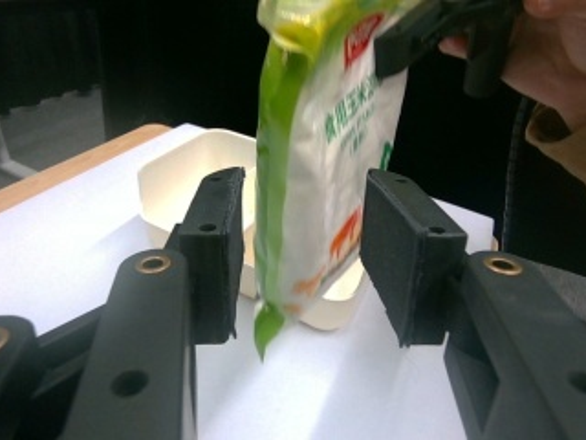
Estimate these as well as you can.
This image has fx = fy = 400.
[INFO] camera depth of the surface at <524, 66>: 28 centimetres
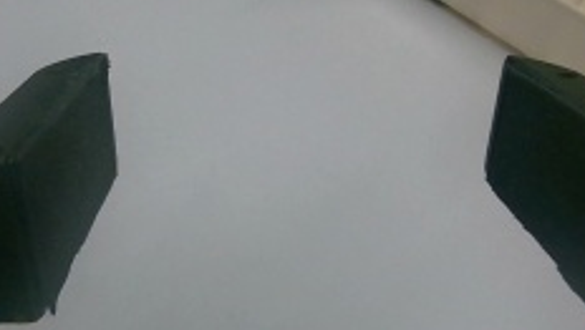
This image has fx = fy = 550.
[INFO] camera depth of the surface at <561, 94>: 9 centimetres
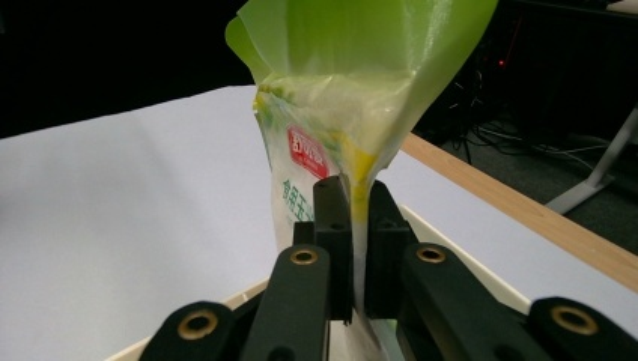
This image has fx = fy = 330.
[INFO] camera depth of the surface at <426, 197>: 38 centimetres
